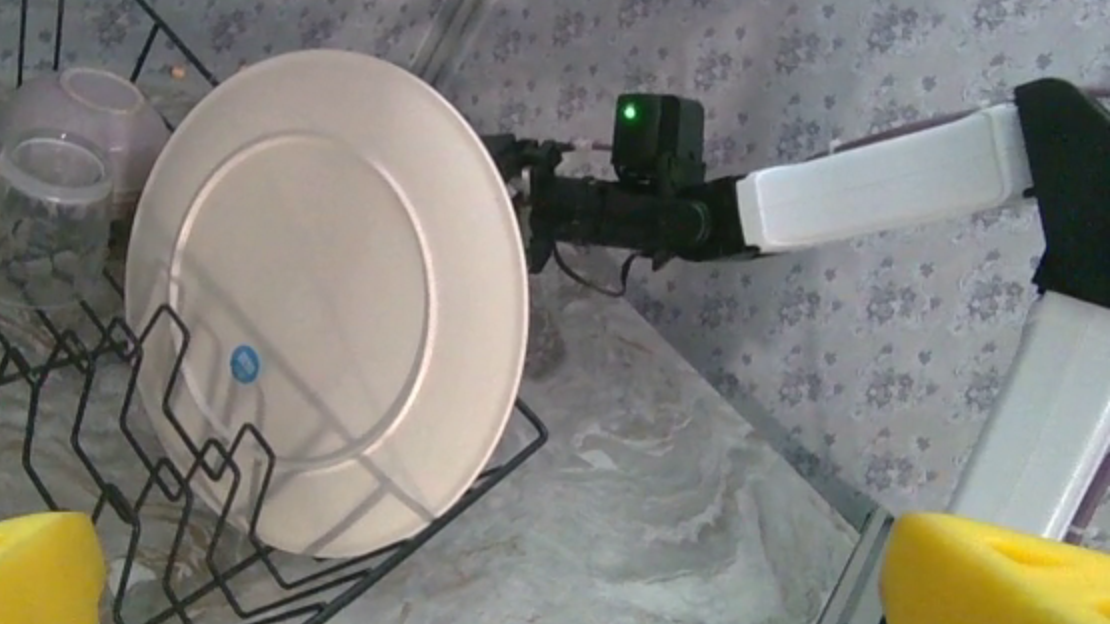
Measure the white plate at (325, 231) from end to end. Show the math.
Actual size ≈ 24.7 cm
Endpoints: (327, 51), (327, 557)
Size in pixels = 557 − 51 = 506 px
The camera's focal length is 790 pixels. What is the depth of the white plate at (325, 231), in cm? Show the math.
Distance = focal length × actual size / size in pixels = 790 × 24.7 / 506 = 38.6 cm
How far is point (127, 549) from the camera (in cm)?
39.3
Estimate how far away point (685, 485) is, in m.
0.660
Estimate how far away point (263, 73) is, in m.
0.402
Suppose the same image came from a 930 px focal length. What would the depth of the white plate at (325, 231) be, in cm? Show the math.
Distance = focal length × actual size / size in pixels = 930 × 24.7 / 506 = 45.4 cm
